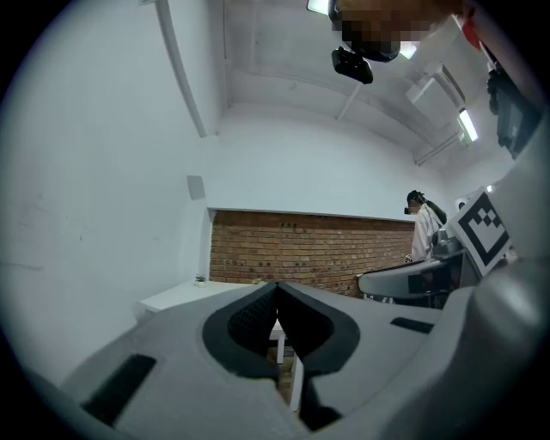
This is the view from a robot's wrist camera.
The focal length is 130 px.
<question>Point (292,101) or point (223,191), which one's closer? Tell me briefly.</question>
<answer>Point (223,191) is closer to the camera.</answer>
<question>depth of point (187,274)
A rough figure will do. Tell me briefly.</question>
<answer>Roughly 0.9 meters from the viewpoint.</answer>
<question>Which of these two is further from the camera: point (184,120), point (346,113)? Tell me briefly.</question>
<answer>I'd go with point (346,113).</answer>
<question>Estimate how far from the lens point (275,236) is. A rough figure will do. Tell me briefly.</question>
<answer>Looks like 1.3 meters.</answer>
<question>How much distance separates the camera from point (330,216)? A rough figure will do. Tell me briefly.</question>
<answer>It's 1.4 meters away.</answer>
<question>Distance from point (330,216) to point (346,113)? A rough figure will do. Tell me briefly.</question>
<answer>It's about 1.7 meters.</answer>
